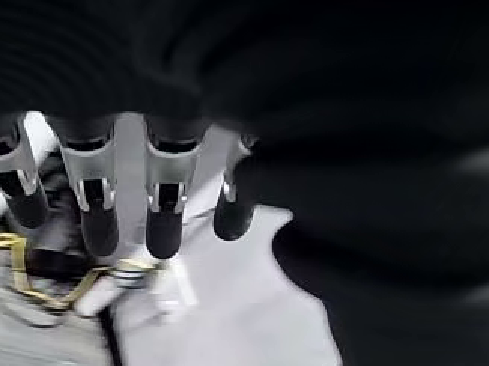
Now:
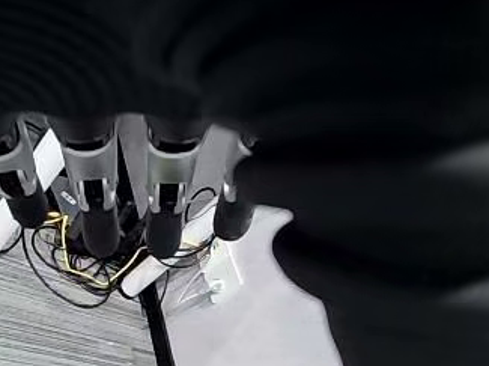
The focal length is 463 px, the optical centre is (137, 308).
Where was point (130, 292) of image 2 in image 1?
[86, 312]
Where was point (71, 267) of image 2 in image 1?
[26, 288]
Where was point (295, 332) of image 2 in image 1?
[242, 347]
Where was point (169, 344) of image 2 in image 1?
[125, 362]
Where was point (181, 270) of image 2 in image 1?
[135, 291]
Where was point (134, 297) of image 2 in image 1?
[91, 317]
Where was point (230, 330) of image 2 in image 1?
[182, 347]
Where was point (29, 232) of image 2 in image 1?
out of view
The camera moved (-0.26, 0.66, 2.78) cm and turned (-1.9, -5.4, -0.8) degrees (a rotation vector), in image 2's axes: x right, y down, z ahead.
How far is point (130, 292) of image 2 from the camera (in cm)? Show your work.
Same point in image 1: (86, 312)
Lens distortion: small
Without the rotation = (86, 312) rotated by (1.9, 5.4, 0.8) degrees = (130, 296)
Disparity in y = 296 − 292 = 4 px, too small to triangulate
Depth ≈ 107.1 cm
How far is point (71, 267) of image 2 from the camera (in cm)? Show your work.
Same point in image 1: (26, 288)
Lens distortion: small
Without the rotation = (26, 288) rotated by (1.9, 5.4, 0.8) degrees = (71, 272)
Disparity in y = 272 − 267 = 5 px, too small to triangulate
Depth ≈ 100.6 cm
